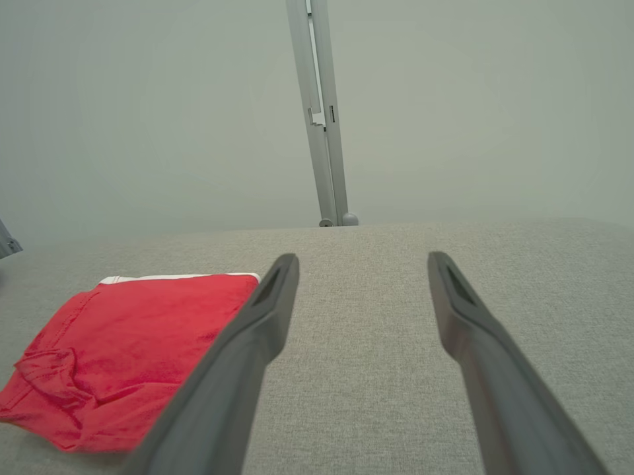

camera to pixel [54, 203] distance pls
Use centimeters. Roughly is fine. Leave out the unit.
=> 95
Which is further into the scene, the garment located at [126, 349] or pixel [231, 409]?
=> garment located at [126, 349]
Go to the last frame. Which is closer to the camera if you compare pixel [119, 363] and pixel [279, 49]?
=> pixel [119, 363]
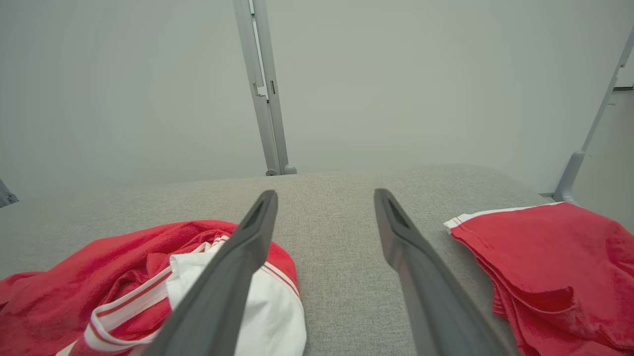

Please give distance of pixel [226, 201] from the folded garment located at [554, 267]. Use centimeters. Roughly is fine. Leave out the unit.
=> 40
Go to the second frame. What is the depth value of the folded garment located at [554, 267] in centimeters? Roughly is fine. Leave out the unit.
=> 20
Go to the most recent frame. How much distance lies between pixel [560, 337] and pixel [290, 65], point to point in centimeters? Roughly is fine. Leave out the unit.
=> 68
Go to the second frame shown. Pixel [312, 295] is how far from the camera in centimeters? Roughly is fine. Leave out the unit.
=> 24
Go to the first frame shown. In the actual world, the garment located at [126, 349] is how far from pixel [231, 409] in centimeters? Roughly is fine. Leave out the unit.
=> 25
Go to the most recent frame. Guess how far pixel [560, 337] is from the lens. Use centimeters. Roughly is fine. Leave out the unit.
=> 17
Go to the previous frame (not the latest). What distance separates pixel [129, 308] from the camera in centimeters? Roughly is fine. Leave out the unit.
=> 30
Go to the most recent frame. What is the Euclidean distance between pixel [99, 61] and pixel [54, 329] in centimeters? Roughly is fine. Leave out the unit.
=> 71
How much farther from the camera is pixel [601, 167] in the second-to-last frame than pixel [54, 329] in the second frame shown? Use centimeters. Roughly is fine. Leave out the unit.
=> 44
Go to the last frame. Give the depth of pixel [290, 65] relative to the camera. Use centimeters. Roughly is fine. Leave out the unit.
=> 65
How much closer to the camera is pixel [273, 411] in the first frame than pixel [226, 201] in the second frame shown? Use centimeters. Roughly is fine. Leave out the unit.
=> 14
